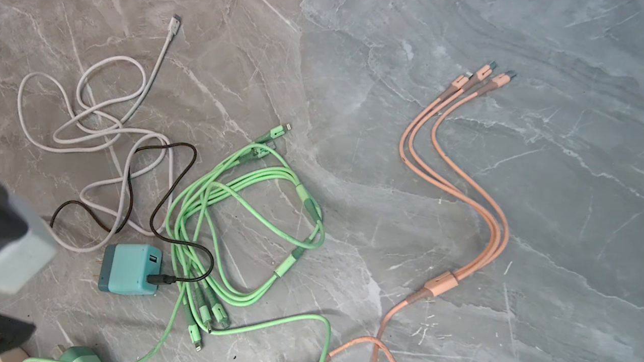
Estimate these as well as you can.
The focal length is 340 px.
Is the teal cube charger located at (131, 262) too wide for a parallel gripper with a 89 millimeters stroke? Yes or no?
no

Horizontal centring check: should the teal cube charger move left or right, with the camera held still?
right

